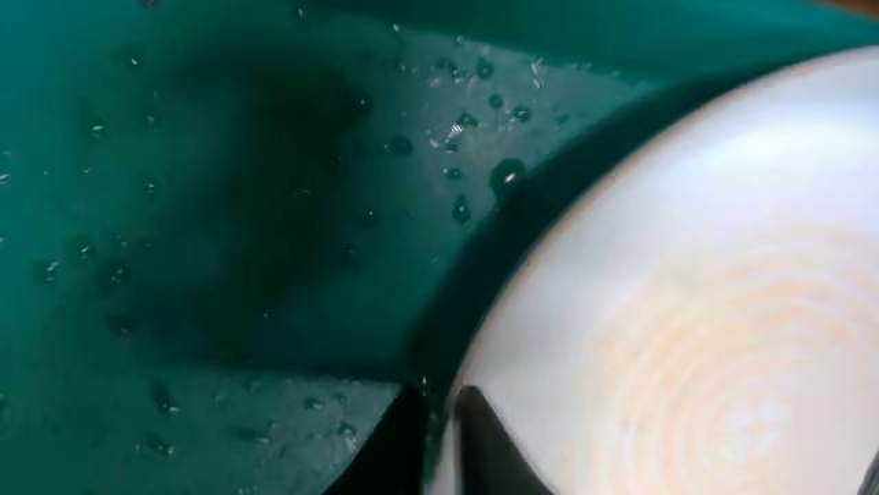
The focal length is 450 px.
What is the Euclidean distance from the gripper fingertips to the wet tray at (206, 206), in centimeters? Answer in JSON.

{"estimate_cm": 6.3}

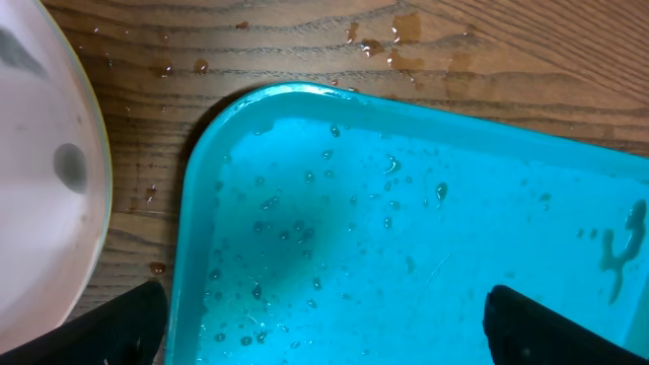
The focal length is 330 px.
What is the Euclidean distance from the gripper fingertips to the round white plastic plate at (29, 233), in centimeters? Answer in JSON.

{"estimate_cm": 11.5}

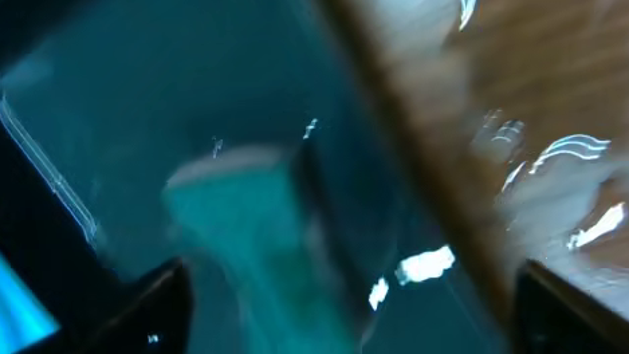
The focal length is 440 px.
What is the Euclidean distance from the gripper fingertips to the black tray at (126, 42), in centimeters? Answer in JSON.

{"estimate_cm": 13.9}

